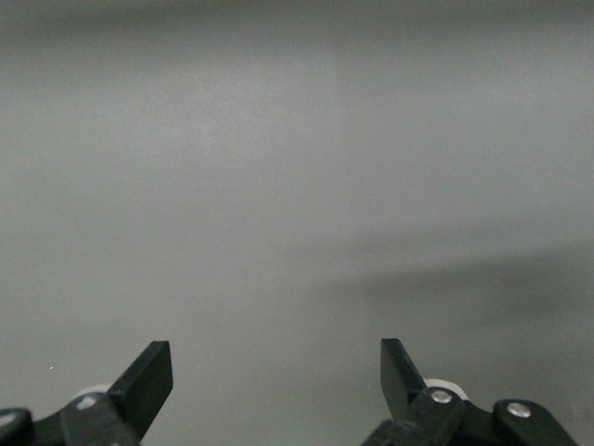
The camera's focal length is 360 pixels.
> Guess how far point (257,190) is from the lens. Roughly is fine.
About 23 inches.
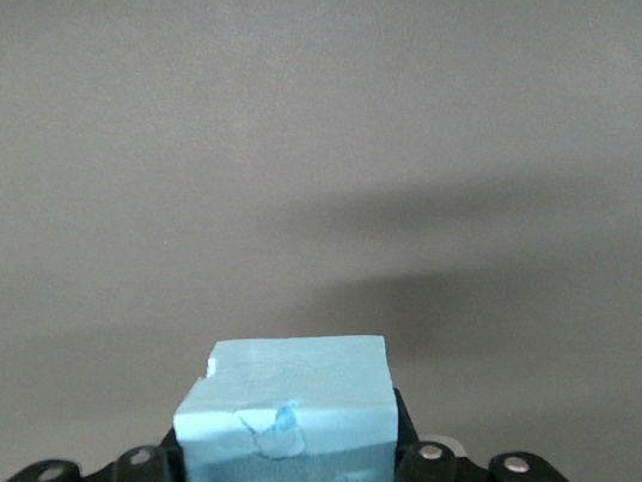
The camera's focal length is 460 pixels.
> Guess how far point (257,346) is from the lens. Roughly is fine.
About 6 inches.
